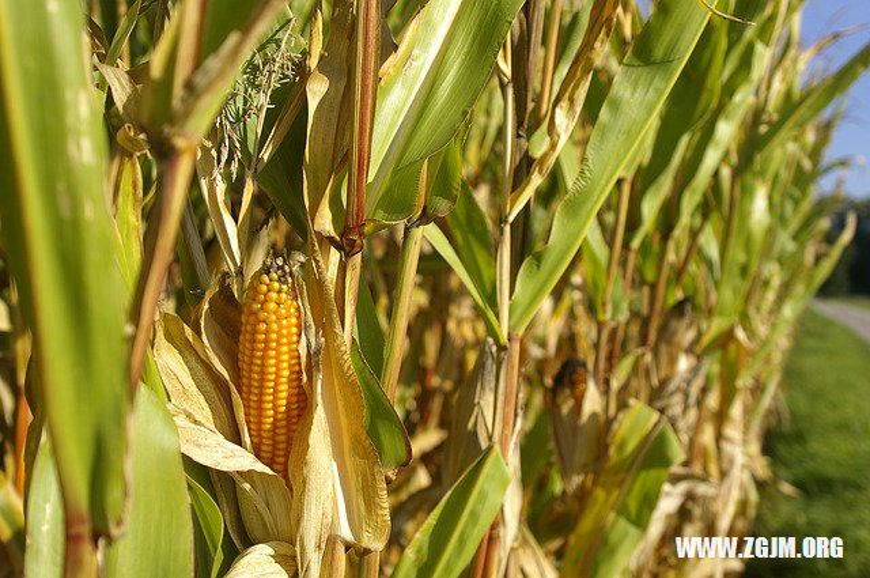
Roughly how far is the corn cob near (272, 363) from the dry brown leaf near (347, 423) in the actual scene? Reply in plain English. ~7.9 centimetres
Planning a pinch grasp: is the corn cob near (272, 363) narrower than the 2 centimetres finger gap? no
